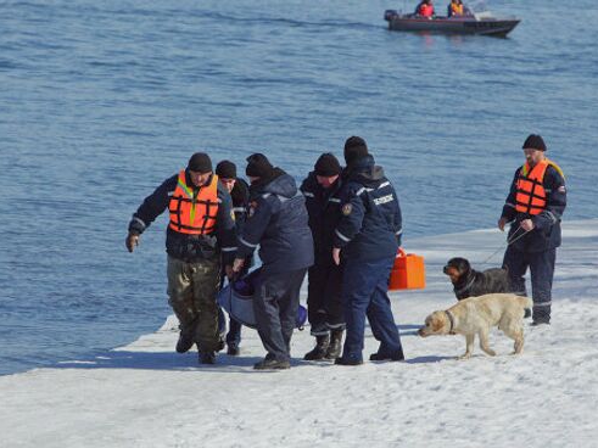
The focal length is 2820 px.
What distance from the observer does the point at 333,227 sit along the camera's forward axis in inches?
725

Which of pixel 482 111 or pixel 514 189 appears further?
pixel 482 111

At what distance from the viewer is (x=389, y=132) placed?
67166 mm

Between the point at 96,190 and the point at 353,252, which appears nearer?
the point at 353,252

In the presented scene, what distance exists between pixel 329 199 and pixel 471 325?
1.25 meters

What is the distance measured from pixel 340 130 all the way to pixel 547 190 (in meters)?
47.5

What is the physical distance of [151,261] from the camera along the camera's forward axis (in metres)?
37.6

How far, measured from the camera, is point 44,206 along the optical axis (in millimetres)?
46276

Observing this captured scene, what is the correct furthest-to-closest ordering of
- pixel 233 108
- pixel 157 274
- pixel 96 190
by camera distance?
1. pixel 233 108
2. pixel 96 190
3. pixel 157 274

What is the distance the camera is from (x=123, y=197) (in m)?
48.9

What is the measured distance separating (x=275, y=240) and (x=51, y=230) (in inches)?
979

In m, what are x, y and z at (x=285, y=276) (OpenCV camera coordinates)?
(-0.09, 0.34, 17.94)

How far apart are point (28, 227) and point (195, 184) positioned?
81.1ft

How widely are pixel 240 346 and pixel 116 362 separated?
129cm

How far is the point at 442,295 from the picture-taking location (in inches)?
991

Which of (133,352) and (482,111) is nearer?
(133,352)

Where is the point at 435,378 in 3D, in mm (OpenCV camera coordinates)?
(851, 961, 17600)

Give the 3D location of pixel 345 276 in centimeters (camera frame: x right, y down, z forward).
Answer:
(30, 34, 1809)

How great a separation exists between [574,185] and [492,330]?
3561cm

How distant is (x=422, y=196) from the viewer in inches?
2004

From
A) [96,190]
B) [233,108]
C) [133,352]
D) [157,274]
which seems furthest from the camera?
[233,108]

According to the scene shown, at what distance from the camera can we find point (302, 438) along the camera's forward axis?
15.3m

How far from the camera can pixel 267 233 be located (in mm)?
17816
